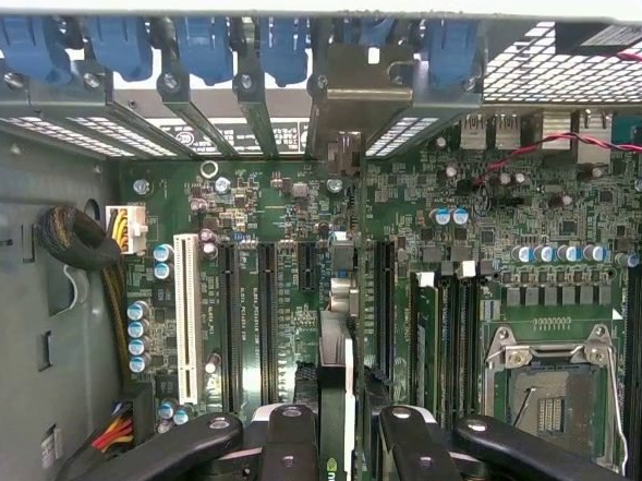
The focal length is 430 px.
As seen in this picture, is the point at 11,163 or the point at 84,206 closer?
the point at 11,163

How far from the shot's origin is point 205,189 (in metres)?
0.223

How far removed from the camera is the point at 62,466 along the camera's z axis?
0.568 ft

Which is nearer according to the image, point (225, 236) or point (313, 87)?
point (313, 87)

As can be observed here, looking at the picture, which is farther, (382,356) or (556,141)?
(382,356)

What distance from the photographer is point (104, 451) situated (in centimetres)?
18.3

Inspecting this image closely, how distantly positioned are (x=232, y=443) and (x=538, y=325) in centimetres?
20.0

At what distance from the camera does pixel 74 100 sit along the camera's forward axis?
0.373 ft

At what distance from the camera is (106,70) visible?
113 mm

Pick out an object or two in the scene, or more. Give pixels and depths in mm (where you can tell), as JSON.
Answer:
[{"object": "CPU socket", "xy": [543, 388], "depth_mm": 237}, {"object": "blue latches", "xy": [205, 45], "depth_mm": 101}, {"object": "gpu", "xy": [339, 307]}, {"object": "board", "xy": [494, 197], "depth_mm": 222}]

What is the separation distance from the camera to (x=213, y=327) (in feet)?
0.741

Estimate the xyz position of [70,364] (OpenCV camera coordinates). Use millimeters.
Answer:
(-108, 54, 182)

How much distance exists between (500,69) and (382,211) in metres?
0.095

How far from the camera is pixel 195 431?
3.72 inches

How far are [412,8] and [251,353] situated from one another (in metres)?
0.190

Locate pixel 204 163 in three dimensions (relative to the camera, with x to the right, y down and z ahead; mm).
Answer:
(-60, -40, 222)

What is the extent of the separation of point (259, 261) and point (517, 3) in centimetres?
17.0

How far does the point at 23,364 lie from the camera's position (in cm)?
15.2
